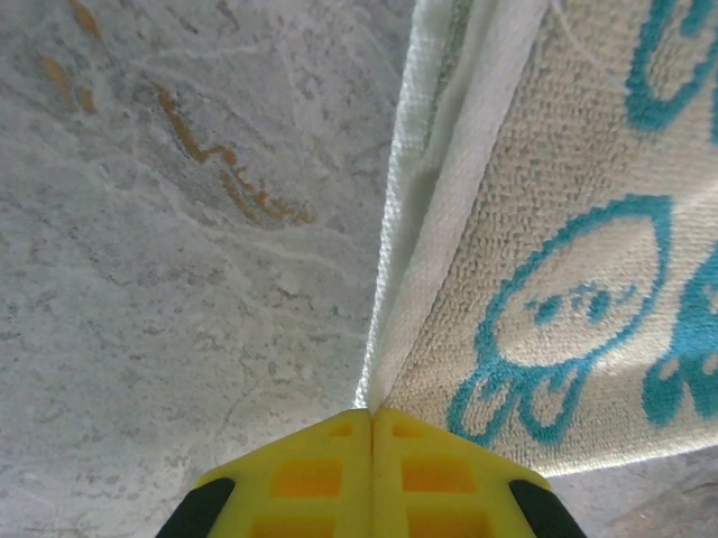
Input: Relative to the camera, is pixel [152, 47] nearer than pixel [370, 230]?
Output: Yes
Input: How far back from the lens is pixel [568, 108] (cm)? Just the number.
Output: 8
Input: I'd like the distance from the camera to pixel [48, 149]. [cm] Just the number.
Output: 7
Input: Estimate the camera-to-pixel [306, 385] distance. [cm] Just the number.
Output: 10
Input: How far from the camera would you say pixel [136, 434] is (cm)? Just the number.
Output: 9
